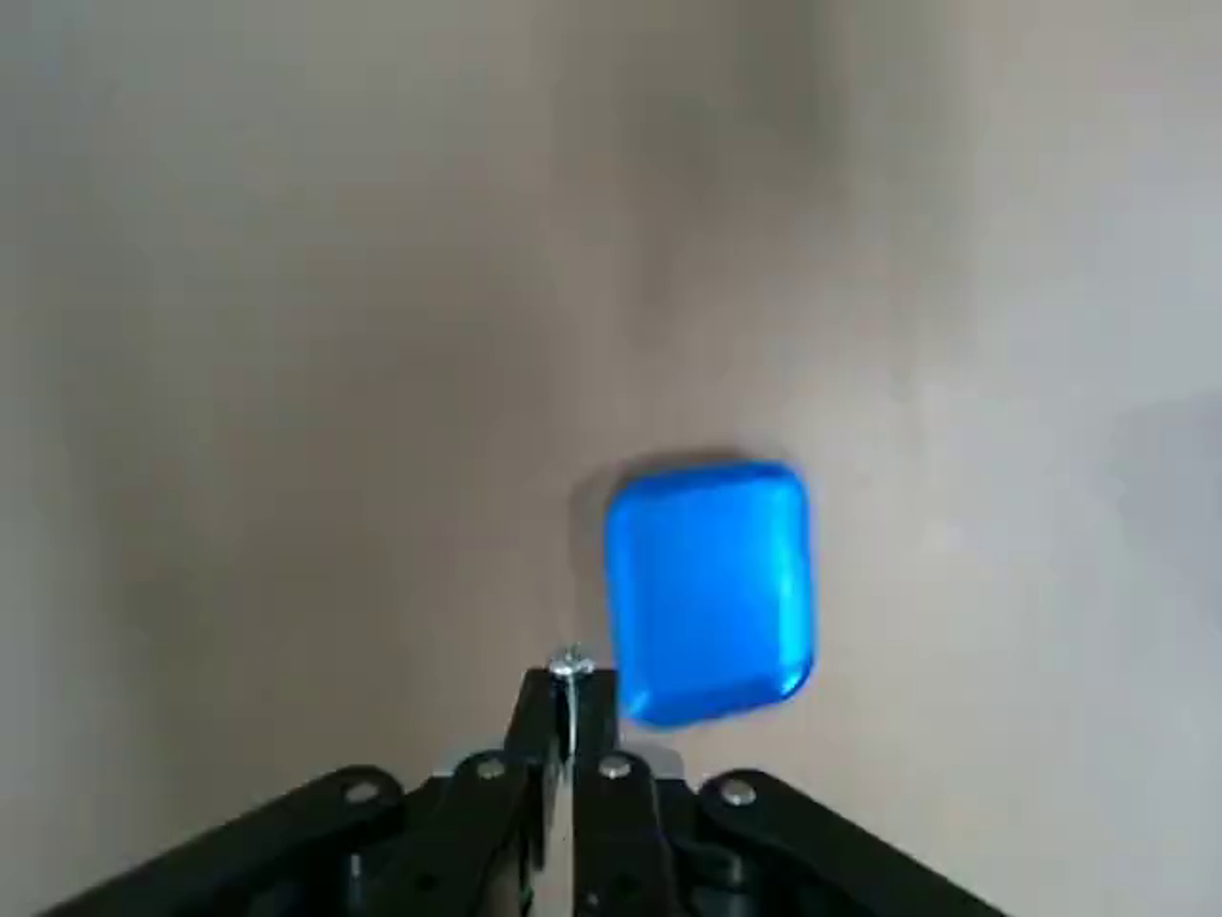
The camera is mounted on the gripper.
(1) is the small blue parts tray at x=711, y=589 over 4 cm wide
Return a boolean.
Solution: True
